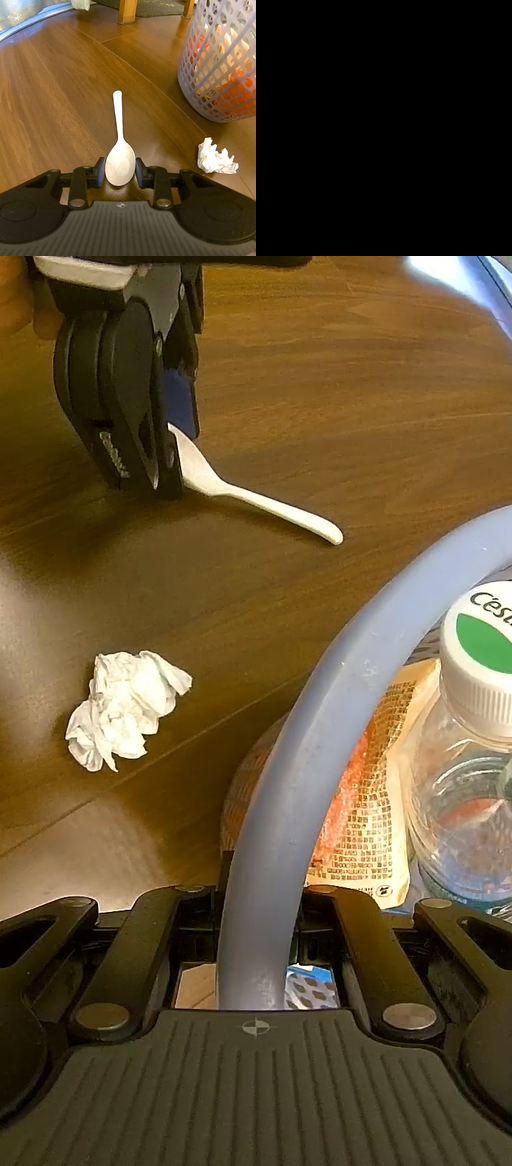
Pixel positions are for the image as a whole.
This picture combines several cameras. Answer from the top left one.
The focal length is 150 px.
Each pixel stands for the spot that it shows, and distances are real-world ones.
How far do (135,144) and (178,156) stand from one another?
0.063 metres

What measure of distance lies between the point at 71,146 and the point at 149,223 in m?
0.162

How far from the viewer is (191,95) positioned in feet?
0.710

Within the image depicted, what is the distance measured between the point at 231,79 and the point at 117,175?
0.167 meters

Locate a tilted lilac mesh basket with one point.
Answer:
[229,65]

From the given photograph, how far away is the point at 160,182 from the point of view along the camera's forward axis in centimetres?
7.9

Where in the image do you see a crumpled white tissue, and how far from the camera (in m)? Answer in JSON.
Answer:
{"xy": [216, 157], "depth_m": 0.176}

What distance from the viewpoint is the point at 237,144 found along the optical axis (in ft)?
0.707

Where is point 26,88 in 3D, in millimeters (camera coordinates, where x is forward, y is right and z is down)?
(225, -196, -75)

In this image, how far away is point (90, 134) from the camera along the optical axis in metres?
0.198

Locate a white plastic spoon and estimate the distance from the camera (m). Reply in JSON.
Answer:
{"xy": [117, 122], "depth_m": 0.206}

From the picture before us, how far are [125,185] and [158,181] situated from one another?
9.8 cm

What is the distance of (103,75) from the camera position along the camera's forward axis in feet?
0.831

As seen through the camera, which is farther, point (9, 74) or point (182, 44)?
point (182, 44)

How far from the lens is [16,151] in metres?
0.171

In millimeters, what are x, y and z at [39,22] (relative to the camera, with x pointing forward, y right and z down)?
(390, -346, -422)

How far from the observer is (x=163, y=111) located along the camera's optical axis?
229mm

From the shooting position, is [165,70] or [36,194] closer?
[36,194]

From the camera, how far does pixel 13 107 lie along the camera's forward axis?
20.4 centimetres
